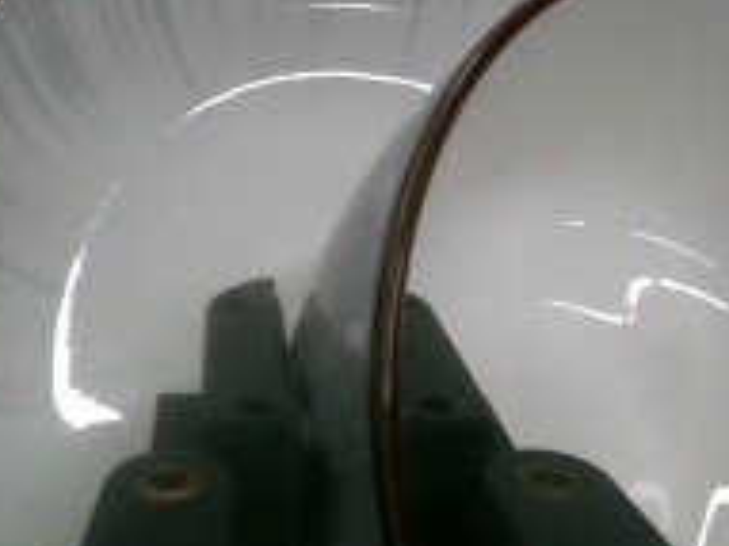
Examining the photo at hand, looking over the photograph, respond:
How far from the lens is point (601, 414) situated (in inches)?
5.47

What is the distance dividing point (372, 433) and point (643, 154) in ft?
0.243

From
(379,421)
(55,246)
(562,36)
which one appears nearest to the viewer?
(379,421)

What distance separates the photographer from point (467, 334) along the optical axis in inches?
5.28

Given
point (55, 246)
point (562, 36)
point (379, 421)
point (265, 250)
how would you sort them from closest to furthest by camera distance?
point (379, 421), point (562, 36), point (55, 246), point (265, 250)

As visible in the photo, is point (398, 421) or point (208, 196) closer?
point (398, 421)

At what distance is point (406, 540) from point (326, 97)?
0.107 meters

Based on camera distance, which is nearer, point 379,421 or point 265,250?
point 379,421

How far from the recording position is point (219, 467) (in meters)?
0.069

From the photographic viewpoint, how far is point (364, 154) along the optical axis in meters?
0.159

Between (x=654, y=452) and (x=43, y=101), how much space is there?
11.0 cm

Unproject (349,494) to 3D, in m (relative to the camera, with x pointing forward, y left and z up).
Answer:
(0.074, 0.002, -0.020)

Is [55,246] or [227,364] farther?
[55,246]

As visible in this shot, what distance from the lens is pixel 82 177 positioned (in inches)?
5.07

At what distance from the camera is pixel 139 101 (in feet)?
0.451

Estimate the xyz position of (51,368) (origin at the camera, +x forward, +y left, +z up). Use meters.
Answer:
(0.119, 0.047, -0.014)

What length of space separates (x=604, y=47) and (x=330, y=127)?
62mm

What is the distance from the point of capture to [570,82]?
109 millimetres

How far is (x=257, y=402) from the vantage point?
8.0 centimetres

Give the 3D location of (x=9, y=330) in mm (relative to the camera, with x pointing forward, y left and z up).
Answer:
(115, 52, -8)

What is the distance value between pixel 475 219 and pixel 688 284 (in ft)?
0.121

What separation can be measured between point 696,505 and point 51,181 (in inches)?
4.44

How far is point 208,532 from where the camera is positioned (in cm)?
6.1
